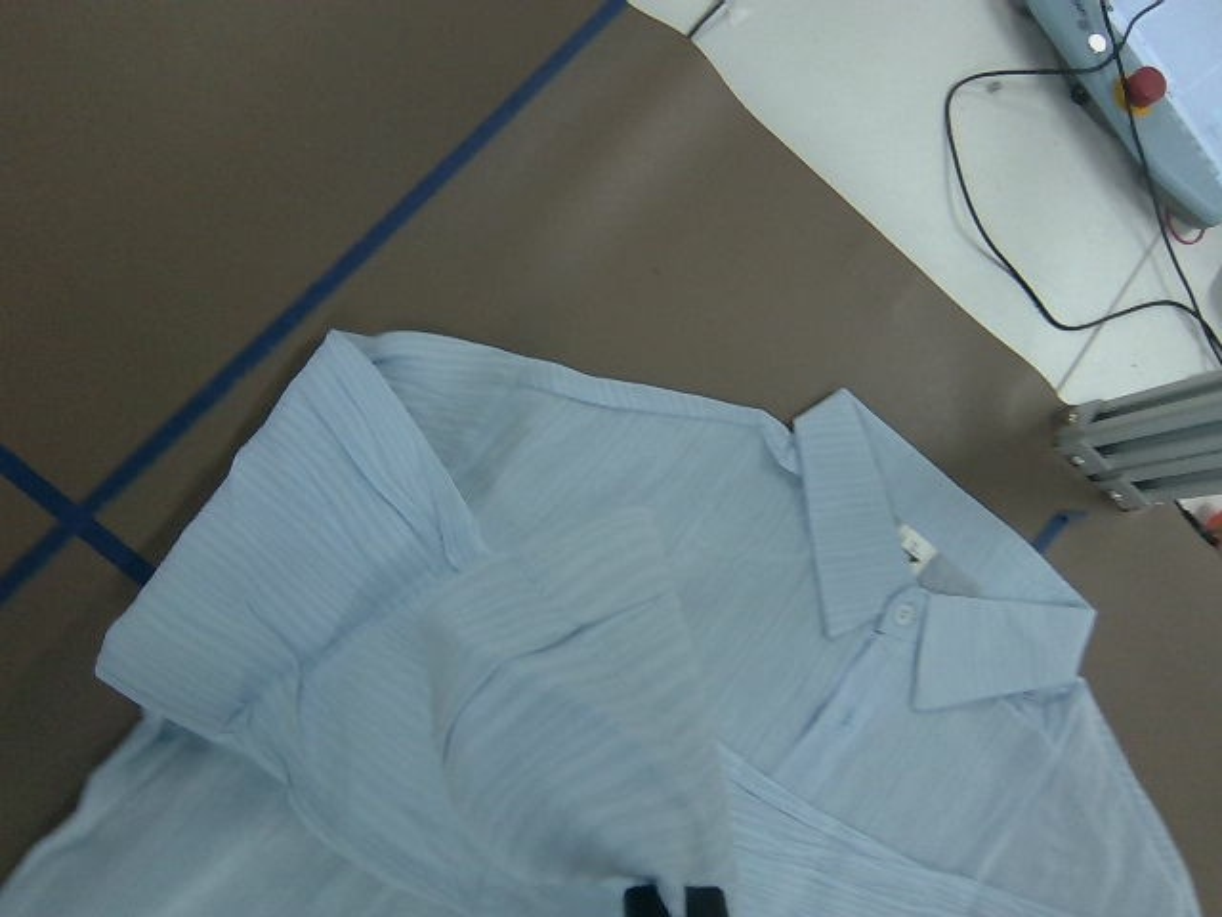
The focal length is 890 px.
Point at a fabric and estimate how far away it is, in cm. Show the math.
Location: (923, 763)
Opposite edges: (123, 620), (1089, 630)
Apparent span = sqrt((1089 - 123)**2 + (630 - 620)**2) = 966 px
Physical span ~ 49.4 cm
Depth = focal length * physical span / apparent span = 890 * 49.4 / 966 = 45.5 cm
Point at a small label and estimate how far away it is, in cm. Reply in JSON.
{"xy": [913, 543], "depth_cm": 49.8}
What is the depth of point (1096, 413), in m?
0.512
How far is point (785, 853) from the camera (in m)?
0.452
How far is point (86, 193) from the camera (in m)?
0.419
